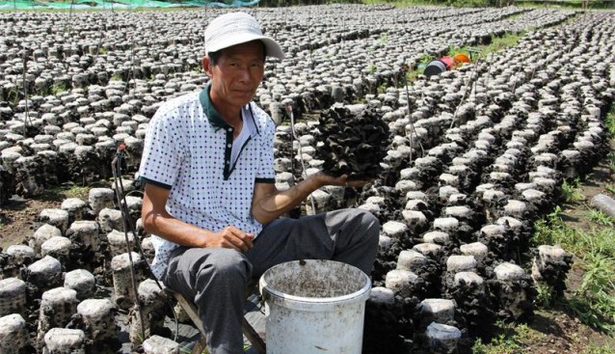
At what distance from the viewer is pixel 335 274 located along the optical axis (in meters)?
2.52

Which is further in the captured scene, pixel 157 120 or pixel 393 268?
pixel 393 268

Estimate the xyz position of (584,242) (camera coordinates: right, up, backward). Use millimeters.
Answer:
(1774, -420, -4188)

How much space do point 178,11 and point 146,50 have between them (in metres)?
10.9

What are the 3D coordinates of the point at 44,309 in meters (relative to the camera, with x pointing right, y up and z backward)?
(-1.15, -0.58, -2.86)

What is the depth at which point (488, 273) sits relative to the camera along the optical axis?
3.33 m

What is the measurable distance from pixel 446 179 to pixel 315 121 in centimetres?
258

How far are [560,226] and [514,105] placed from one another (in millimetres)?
3255

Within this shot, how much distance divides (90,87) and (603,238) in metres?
6.21

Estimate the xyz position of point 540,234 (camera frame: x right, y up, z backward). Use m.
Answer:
(1.48, -0.37, -4.15)

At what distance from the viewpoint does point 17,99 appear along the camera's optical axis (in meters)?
7.87

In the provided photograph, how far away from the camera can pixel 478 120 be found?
21.4 feet

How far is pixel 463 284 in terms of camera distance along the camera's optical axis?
3139 millimetres

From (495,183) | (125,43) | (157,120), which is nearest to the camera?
(157,120)

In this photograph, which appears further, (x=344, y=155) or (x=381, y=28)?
(x=381, y=28)

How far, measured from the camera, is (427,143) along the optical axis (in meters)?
5.96

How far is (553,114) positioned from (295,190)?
5014mm

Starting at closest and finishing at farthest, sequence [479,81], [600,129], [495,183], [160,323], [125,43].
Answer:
[160,323], [495,183], [600,129], [479,81], [125,43]

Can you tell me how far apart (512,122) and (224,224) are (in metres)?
4.52

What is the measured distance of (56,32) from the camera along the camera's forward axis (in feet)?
46.2

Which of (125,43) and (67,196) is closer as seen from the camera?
(67,196)

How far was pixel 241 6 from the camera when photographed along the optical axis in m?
25.8

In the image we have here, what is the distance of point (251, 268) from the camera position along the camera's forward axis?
2268 millimetres
